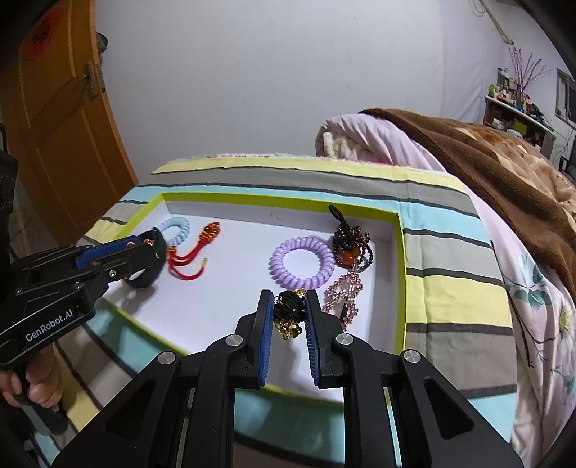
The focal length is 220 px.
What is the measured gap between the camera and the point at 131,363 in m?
0.127

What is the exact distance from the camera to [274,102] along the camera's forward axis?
103.1cm

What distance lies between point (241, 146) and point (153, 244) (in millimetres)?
1139

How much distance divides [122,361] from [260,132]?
4.074ft

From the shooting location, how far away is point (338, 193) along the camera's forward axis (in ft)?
0.837

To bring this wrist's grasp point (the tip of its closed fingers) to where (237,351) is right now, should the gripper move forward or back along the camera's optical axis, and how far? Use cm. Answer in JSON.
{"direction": "back", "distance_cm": 5.7}

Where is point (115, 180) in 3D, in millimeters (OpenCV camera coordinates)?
(-818, -297, 798)

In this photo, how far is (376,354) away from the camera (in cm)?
7.3

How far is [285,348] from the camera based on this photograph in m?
0.135

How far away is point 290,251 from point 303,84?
116.7 centimetres

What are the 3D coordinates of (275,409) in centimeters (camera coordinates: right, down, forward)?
(-0.6, 10.1, 10.6)

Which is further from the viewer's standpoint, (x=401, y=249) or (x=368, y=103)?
(x=368, y=103)

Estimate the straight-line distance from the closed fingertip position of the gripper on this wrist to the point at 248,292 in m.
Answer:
0.051

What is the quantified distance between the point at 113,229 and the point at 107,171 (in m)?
0.826

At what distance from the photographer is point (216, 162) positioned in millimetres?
369

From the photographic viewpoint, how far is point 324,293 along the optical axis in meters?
0.161

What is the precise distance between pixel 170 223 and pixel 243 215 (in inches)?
3.87

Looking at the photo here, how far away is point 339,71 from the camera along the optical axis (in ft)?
3.077

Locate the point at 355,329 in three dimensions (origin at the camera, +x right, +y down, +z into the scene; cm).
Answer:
(4.7, 5.9, 13.8)

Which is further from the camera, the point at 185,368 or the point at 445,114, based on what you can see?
the point at 445,114

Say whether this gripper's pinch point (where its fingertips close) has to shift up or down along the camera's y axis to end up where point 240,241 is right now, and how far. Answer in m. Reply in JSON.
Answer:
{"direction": "up", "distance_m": 0.038}

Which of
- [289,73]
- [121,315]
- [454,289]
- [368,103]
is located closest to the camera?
[454,289]

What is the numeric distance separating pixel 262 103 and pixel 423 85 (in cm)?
111.2

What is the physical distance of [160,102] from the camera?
88.9cm

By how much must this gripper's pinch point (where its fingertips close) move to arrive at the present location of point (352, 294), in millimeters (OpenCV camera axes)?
(48, 2, 25)

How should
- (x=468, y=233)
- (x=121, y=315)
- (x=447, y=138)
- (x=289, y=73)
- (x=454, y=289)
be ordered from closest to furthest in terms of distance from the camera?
(x=454, y=289) → (x=121, y=315) → (x=468, y=233) → (x=447, y=138) → (x=289, y=73)

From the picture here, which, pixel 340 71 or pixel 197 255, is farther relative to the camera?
pixel 340 71
